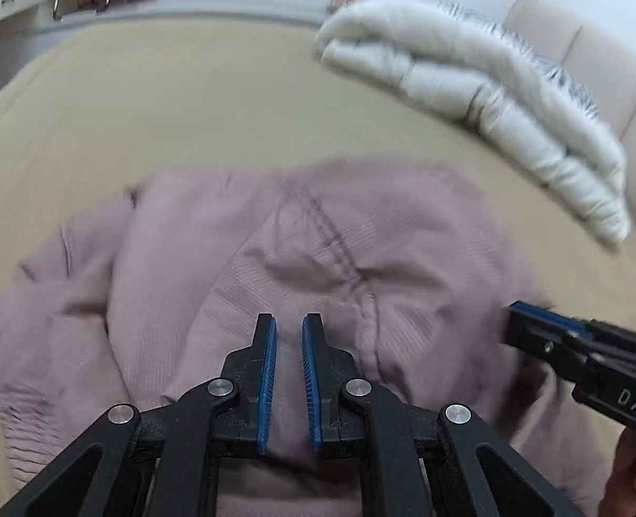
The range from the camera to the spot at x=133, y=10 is 160 centimetres.
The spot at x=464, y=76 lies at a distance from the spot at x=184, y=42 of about 99 centimetres.
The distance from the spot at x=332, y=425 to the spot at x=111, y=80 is 95 centimetres.
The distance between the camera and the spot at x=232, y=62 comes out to 85 centimetres.
